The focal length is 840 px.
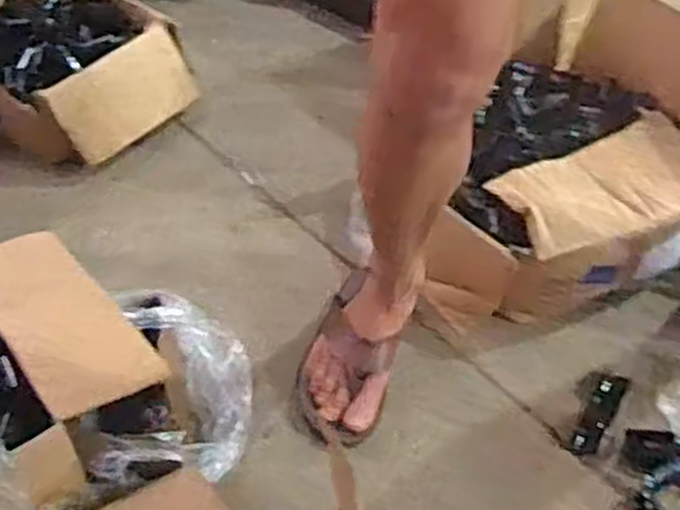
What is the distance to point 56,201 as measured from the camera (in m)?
1.30

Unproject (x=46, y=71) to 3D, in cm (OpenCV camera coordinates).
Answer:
(-48.4, -30.4, 134.2)

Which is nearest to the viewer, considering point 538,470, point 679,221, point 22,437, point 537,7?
point 22,437

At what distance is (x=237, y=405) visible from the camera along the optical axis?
1020 mm

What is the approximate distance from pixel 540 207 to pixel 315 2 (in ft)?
3.25

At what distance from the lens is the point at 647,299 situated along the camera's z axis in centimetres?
115.3

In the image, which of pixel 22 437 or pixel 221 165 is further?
pixel 221 165

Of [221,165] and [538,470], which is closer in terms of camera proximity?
[538,470]

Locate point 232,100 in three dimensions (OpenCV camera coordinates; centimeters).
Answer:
(-20.1, -28.6, 155.5)

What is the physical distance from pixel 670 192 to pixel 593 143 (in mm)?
112

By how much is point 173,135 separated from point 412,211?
0.70 metres

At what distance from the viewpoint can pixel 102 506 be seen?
0.84 m

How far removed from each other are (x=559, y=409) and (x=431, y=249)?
240mm

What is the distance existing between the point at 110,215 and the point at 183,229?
0.13 m

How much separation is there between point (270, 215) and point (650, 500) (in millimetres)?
639

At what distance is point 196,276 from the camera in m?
1.16

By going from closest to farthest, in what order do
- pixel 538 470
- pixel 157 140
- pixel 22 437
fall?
pixel 22 437, pixel 538 470, pixel 157 140

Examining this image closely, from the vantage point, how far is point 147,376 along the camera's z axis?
35.17 inches

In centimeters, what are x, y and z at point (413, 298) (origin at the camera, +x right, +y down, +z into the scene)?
(8.6, 5.3, 103.4)

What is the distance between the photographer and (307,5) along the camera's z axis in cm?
187.4

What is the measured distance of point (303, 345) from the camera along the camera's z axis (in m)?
1.08

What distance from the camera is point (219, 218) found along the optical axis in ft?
4.17

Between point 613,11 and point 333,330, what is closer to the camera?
point 333,330
